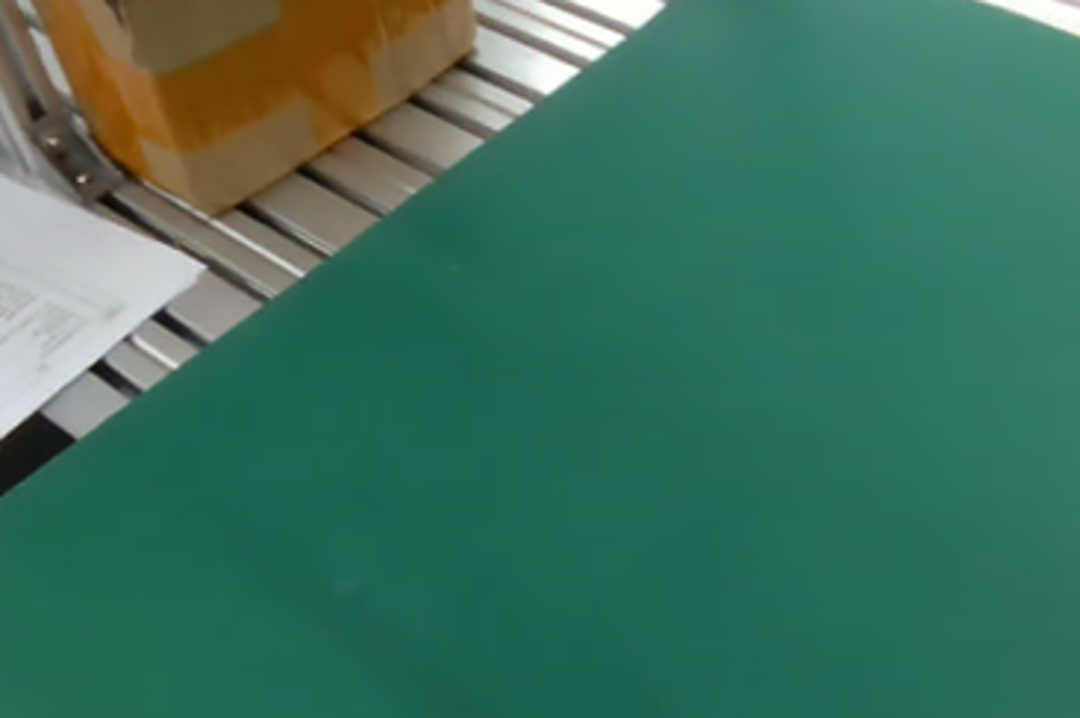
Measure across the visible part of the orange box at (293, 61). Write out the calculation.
Real size ≈ 20.8 cm
Endpoints: (63, 61), (454, 61)
Apparent size = 454 − 63 = 391 px
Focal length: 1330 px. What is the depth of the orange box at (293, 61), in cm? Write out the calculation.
Depth = focal length × real size / apparent size = 1330 × 20.8 / 391 = 70.8 cm
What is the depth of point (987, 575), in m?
0.52
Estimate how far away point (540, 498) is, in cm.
56.0
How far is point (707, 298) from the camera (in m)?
0.63
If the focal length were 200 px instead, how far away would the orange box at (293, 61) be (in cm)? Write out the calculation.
Depth = focal length × real size / apparent size = 200 × 20.8 / 391 = 10.6 cm
